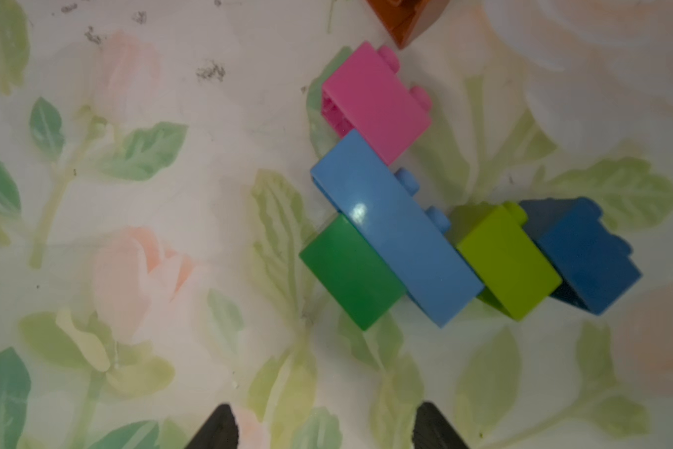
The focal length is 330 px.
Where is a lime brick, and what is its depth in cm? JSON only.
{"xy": [507, 257], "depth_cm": 11.3}
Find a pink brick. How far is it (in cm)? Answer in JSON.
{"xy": [371, 100], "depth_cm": 11.0}
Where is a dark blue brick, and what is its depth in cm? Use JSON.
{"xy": [588, 253], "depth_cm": 11.3}
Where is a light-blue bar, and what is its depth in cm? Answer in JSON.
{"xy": [393, 229], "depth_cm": 11.3}
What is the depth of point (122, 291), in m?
0.142
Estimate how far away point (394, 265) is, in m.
0.113
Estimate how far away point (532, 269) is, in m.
0.113
